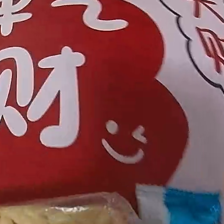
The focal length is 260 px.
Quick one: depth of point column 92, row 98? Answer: approximately 15.1 cm
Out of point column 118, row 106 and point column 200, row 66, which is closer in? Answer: point column 118, row 106
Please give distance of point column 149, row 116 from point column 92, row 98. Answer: approximately 3.4 cm
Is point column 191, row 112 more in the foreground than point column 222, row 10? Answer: yes
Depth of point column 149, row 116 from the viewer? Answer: approximately 15.0 cm
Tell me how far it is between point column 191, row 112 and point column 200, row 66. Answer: approximately 4.2 cm
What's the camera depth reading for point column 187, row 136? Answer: approximately 14.8 cm
